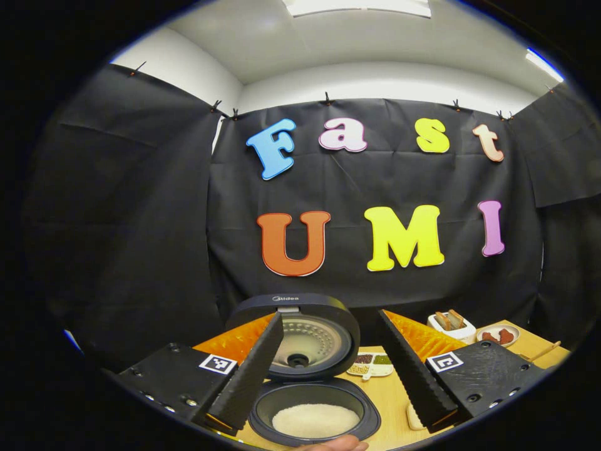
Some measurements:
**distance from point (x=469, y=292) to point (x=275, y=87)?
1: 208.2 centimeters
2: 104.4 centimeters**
1: 208.2 centimeters

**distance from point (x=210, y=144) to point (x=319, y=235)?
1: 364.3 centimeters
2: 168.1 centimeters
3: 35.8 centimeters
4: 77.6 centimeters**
4: 77.6 centimeters

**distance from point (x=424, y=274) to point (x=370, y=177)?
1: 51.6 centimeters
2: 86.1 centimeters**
1: 51.6 centimeters

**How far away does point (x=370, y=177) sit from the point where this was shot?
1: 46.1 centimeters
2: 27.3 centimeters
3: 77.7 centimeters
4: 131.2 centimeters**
3: 77.7 centimeters

